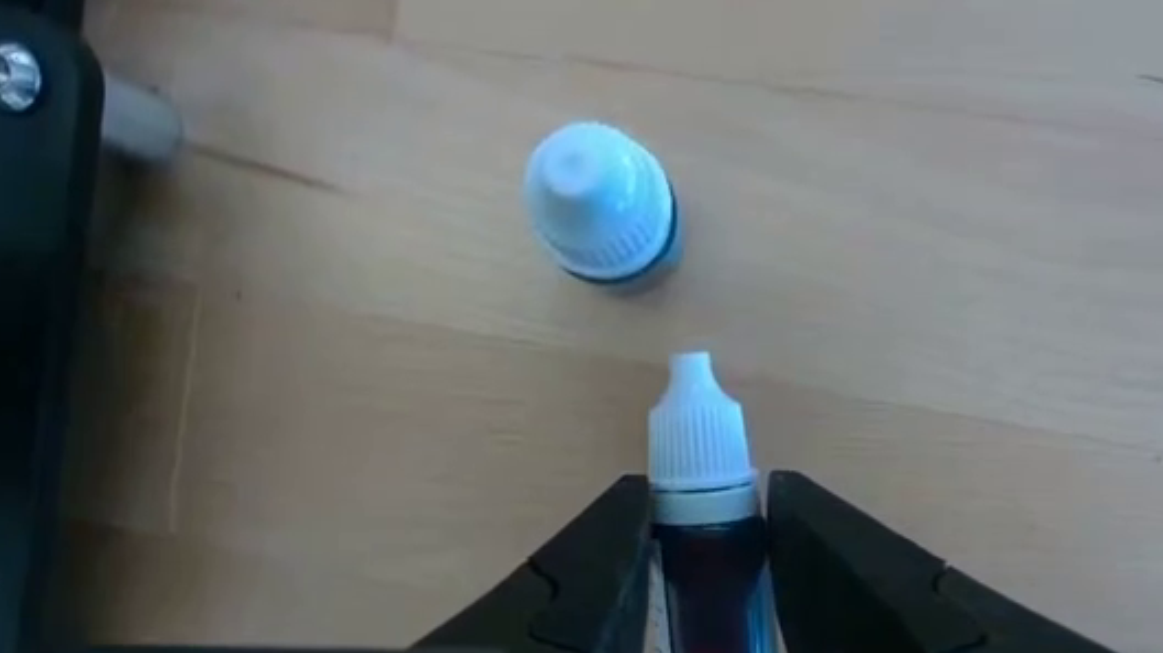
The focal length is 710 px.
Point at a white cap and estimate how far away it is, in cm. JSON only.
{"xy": [599, 196], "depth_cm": 7.7}
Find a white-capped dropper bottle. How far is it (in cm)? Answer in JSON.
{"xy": [711, 581], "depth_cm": 10.1}
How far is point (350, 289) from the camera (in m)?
0.122
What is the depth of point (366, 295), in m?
0.122
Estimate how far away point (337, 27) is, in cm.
12.0
